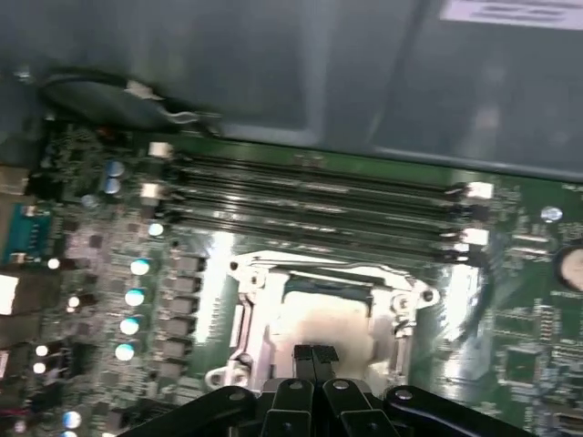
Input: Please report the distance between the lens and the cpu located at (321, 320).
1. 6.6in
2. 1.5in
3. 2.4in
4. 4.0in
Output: 1
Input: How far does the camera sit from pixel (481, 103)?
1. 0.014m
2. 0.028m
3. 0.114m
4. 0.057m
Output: 3
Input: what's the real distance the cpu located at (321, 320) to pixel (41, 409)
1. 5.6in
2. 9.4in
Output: 1
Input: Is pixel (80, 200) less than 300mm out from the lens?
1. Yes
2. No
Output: 1
